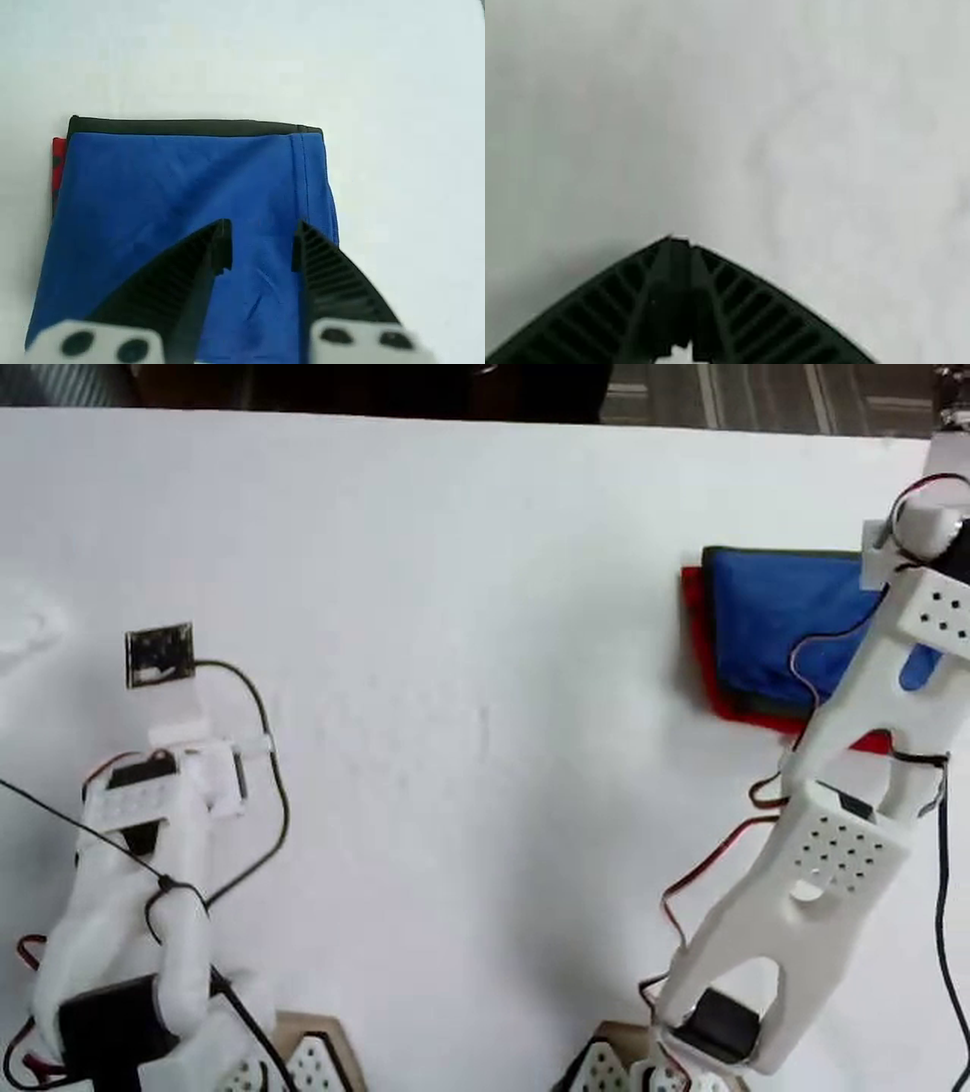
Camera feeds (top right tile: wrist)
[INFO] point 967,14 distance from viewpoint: 130 mm.
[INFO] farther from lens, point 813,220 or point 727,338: Point 813,220.
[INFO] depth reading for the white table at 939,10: 130 mm.
